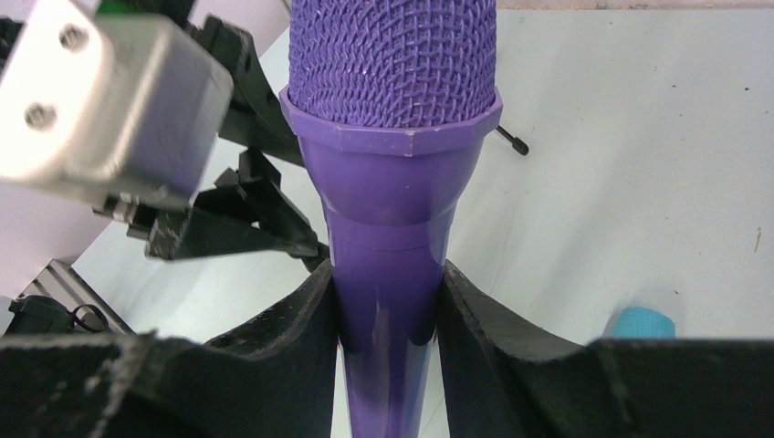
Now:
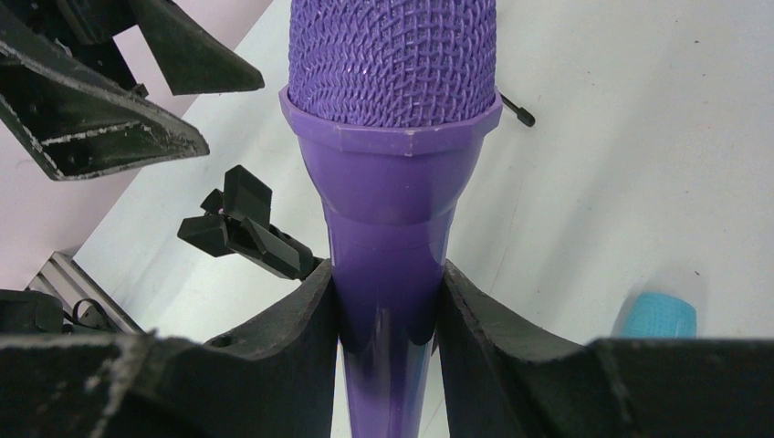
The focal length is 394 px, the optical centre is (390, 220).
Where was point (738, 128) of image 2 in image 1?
[711, 163]
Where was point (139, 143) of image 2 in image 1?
moved
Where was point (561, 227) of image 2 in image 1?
[552, 247]
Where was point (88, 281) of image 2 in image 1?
[87, 289]
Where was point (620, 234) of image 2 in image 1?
[606, 255]
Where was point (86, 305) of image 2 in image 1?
[84, 310]
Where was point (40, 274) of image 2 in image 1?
[36, 281]
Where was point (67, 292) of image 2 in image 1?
[64, 299]
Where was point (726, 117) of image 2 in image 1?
[700, 153]
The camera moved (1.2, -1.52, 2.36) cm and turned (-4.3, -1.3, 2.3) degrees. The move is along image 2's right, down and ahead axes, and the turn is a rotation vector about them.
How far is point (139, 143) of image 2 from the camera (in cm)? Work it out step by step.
In image 1: it moved, so can't triangulate
Depth ≈ 21.2 cm
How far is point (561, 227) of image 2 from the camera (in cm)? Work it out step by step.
In image 1: (552, 247)
Lens distortion: small
Corrected for the turn = (552, 247) rotated by (4.3, 1.3, -2.3) degrees = (563, 211)
Disparity in y = 211 − 227 = -16 px
Pixels from centre = 211 − 220 = -9 px
Depth = (focal length × move down − pixels from centre × move ahead) / disparity = (394 × (-1.52) − (-9) × 2.36) / (-16) = (-598.88 − (-21.24)) / (-16) = -577.64 / (-16) = 36.1 cm
